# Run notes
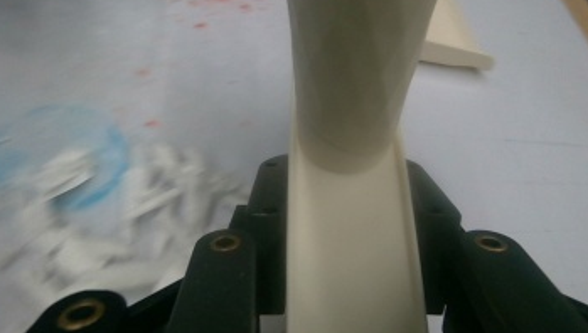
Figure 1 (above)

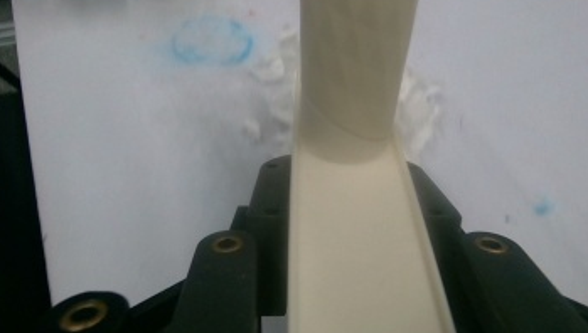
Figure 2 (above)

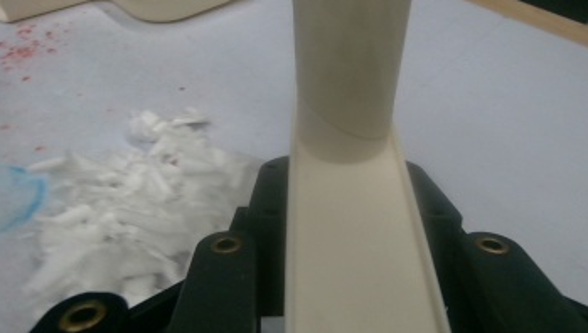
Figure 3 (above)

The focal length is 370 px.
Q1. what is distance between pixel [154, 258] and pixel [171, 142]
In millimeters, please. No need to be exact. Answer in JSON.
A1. {"value_mm": 70}

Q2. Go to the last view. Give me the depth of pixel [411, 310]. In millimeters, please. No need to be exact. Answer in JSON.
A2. {"value_mm": 66}

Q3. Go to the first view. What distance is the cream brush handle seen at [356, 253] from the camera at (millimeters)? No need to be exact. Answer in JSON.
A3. {"value_mm": 76}

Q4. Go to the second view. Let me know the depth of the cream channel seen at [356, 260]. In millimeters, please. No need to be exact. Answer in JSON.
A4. {"value_mm": 74}

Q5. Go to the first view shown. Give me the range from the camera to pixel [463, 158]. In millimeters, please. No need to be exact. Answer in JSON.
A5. {"value_mm": 205}

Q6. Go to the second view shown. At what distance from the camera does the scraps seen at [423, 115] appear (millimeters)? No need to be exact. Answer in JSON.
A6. {"value_mm": 210}

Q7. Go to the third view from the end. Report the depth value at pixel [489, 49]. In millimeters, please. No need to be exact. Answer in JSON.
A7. {"value_mm": 269}

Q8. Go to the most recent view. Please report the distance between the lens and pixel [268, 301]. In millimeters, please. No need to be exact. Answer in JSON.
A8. {"value_mm": 73}

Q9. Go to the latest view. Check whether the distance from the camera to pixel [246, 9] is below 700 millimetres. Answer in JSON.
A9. {"value": true}

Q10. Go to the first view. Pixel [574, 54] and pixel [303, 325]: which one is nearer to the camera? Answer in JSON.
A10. {"value": "pixel [303, 325]"}

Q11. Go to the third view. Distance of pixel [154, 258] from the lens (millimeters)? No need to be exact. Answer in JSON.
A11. {"value_mm": 155}

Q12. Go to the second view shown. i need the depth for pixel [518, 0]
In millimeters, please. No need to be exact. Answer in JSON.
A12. {"value_mm": 278}

